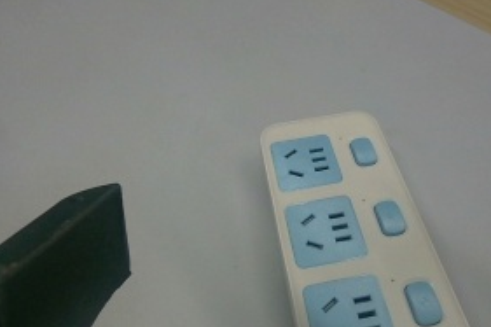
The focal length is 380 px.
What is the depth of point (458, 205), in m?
0.22
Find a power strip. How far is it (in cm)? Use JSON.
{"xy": [381, 326], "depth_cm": 15.7}
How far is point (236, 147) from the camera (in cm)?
25.4
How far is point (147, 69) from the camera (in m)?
0.31
